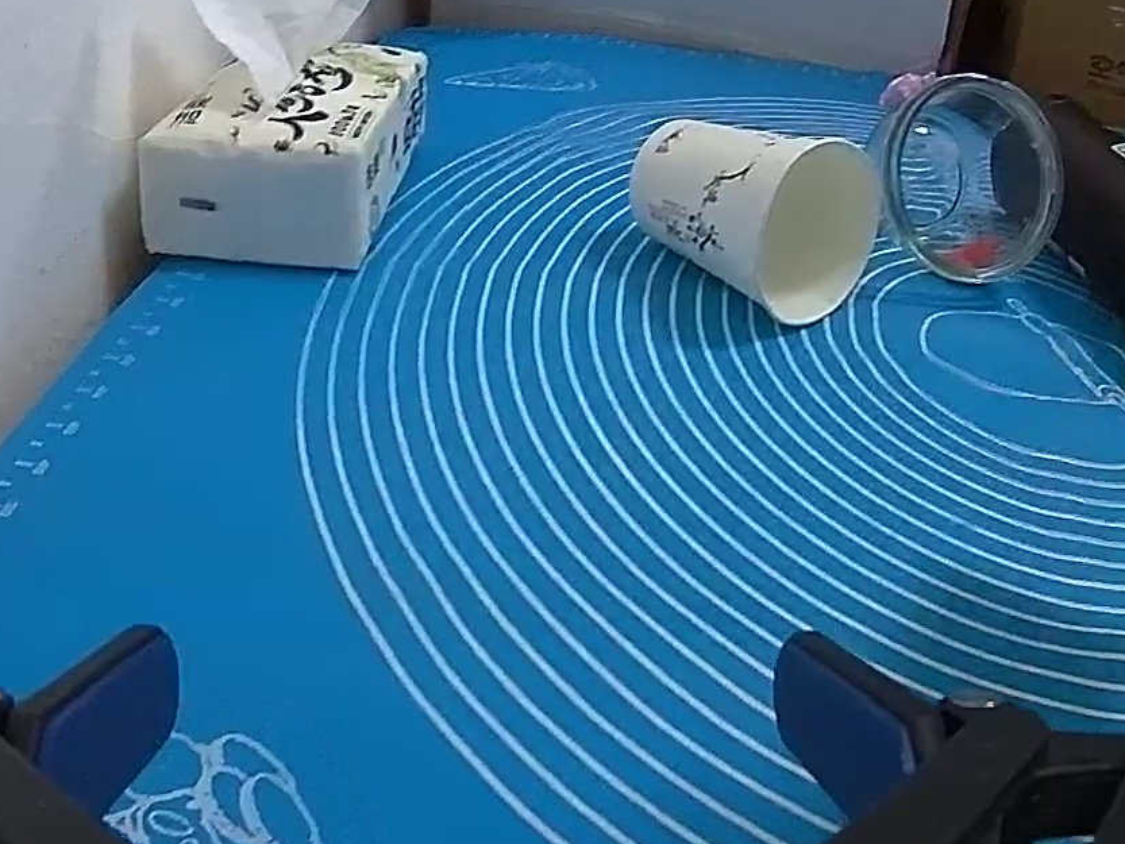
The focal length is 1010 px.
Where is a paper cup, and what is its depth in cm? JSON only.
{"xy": [766, 211], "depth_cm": 32.6}
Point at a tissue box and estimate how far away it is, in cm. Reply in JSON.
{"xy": [242, 180], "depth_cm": 36.4}
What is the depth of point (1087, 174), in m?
0.37
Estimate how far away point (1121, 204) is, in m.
0.35
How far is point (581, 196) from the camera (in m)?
0.45
